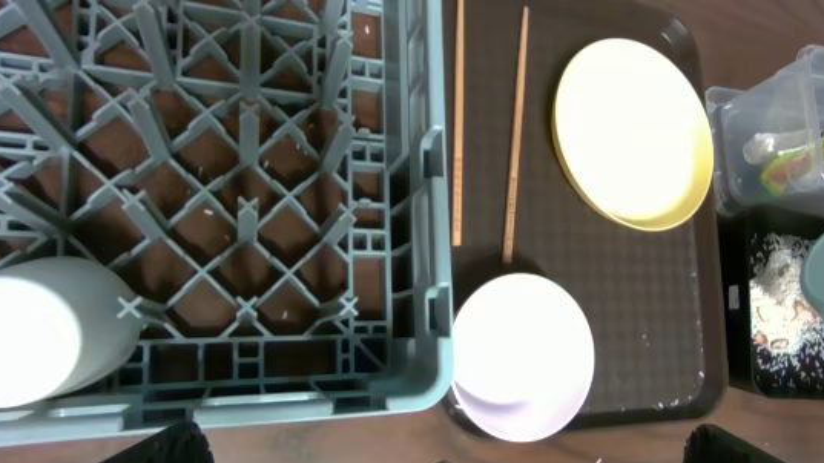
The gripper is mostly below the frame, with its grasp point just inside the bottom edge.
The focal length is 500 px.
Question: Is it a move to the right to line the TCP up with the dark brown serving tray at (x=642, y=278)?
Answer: yep

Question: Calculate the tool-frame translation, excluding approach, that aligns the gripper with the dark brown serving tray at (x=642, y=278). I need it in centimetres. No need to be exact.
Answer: 19 cm right and 13 cm down

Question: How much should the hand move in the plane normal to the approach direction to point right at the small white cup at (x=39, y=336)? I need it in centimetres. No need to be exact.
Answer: 17 cm left and 5 cm down

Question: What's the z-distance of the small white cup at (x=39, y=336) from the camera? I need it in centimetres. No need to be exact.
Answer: 21 cm

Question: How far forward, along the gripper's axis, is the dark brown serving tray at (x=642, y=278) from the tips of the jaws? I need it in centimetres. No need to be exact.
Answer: 35 cm

